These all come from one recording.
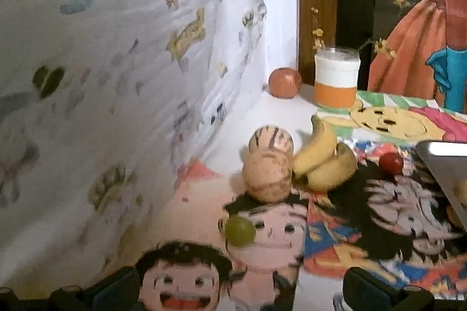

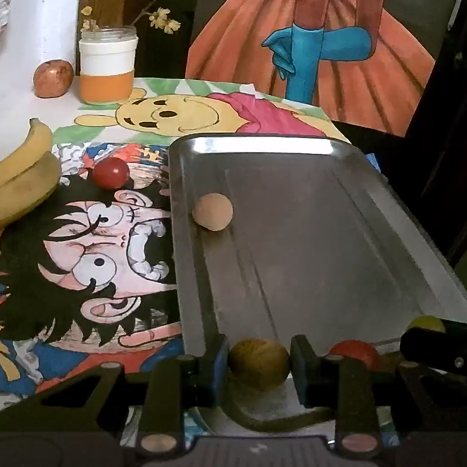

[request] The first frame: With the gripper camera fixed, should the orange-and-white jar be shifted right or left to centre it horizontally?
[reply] Left
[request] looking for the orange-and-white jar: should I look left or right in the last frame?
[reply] Left
